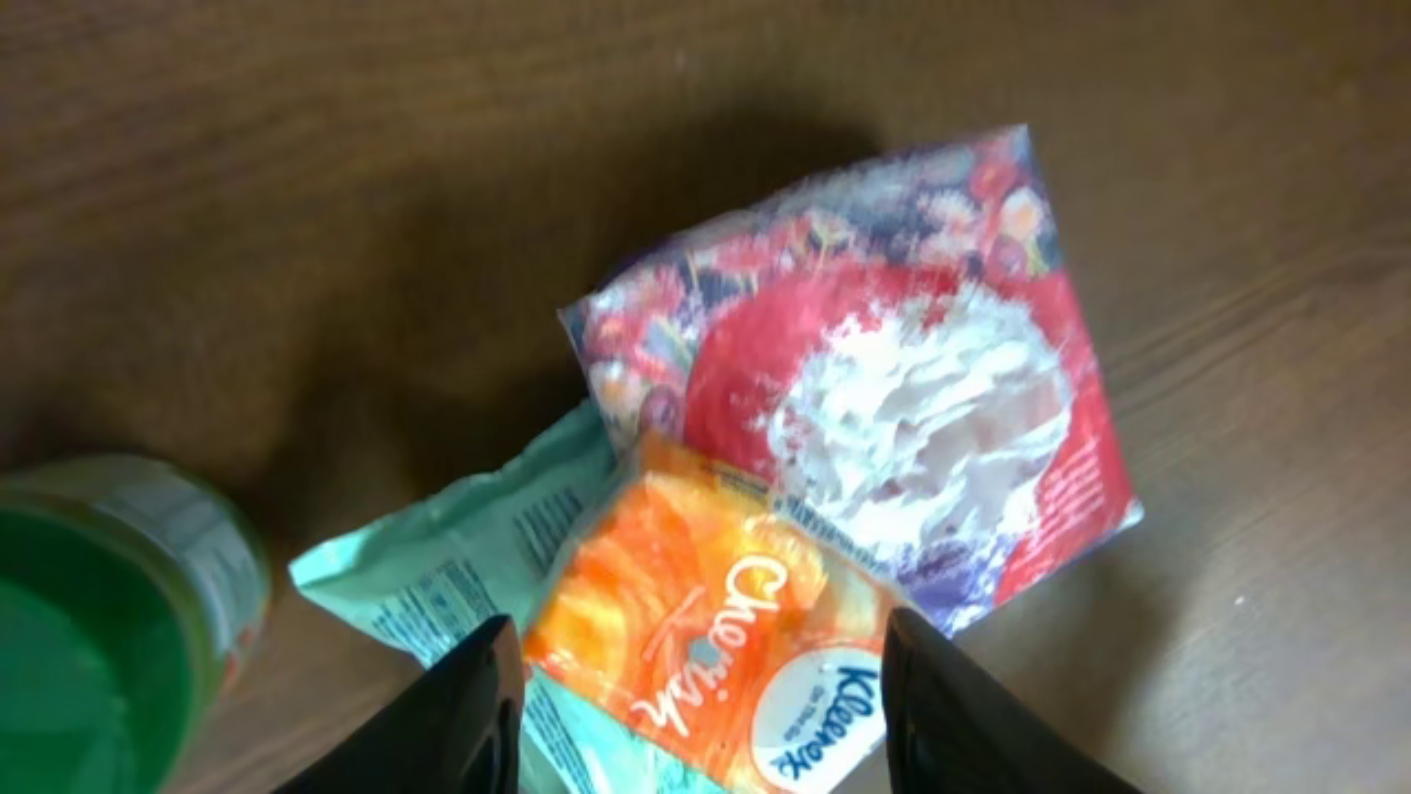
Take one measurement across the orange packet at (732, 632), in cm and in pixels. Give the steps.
True span ≈ 5.4 cm
Edges: (660, 744), (800, 528)
Span in the image = √((800 − 660)² + (744 − 528)²) = 257 px
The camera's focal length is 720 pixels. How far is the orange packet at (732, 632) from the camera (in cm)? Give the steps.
Distance = focal length × true span ÷ span in the image = 720 × 5.4 ÷ 257 = 15.1 cm
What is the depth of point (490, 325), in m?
0.199
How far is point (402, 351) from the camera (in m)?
0.192
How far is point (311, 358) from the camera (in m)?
0.185
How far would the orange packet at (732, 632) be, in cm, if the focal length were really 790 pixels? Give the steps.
Distance = focal length × true span ÷ span in the image = 790 × 5.4 ÷ 257 = 16.6 cm
